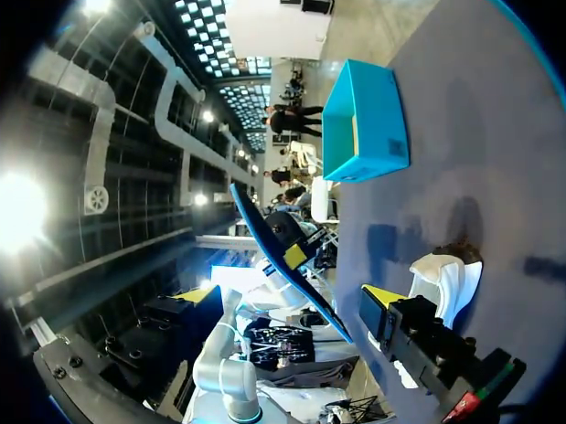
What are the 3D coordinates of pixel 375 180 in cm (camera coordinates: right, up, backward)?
(29.7, 10.4, -56.6)

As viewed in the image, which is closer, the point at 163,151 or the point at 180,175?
the point at 163,151

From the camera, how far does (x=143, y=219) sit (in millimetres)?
4380

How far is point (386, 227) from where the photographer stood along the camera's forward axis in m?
0.497

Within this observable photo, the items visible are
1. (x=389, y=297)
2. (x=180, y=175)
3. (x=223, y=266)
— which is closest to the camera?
(x=389, y=297)

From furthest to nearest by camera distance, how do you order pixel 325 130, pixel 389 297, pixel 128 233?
1. pixel 128 233
2. pixel 325 130
3. pixel 389 297

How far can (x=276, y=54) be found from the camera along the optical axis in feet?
14.182

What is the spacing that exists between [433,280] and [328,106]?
26.69 inches

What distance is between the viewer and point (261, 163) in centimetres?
764.2

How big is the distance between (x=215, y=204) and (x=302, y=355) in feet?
22.141

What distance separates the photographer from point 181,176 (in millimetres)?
5887

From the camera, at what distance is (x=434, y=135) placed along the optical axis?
27.5 cm

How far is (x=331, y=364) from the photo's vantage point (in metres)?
2.042

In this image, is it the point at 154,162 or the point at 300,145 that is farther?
the point at 154,162

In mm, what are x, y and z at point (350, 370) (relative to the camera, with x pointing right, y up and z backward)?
(964, -2323, -1975)

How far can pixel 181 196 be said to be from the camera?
19.696 feet

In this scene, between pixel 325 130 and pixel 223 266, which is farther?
pixel 223 266

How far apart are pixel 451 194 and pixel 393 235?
0.230m

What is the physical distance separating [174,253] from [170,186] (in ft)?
7.193

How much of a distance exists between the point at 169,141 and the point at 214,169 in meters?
2.557

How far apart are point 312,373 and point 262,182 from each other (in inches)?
259.74

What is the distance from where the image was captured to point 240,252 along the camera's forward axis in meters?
6.583

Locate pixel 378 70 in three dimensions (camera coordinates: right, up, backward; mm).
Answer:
(251, 389, -371)
